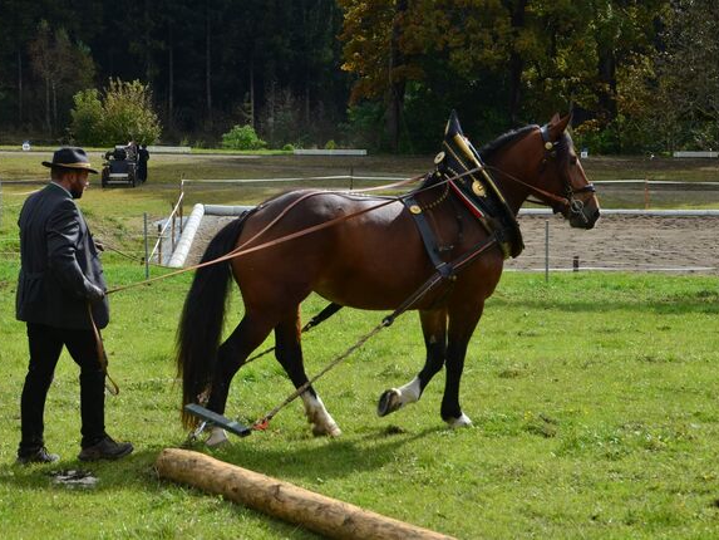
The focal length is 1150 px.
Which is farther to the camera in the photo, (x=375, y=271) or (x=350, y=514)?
(x=375, y=271)

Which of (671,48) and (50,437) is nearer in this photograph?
(50,437)

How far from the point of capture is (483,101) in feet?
186

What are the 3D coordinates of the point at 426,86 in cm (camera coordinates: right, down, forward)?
(329, -910, 5707)

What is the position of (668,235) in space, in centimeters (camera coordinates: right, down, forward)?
(854, -95, 3182)

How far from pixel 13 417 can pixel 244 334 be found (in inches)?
106

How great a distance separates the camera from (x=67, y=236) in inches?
326

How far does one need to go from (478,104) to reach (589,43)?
760 centimetres

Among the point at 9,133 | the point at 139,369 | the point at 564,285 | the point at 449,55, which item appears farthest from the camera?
the point at 9,133

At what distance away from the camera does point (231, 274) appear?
934 cm

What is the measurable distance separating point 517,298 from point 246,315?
12.4 metres

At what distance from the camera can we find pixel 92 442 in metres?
8.82

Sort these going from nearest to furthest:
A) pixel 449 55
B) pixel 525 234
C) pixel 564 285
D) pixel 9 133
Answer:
pixel 564 285, pixel 525 234, pixel 449 55, pixel 9 133

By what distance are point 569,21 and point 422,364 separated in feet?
132

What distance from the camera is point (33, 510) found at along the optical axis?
24.6ft

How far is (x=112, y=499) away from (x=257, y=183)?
3610cm

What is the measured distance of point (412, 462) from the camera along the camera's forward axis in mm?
8739

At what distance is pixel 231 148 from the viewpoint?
64.8 meters

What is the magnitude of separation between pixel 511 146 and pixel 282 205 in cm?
244

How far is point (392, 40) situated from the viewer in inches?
2073

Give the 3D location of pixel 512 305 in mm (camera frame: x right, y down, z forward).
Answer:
(2655, 620, 19978)

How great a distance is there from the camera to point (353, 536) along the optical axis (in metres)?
6.62

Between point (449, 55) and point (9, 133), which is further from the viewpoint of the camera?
point (9, 133)
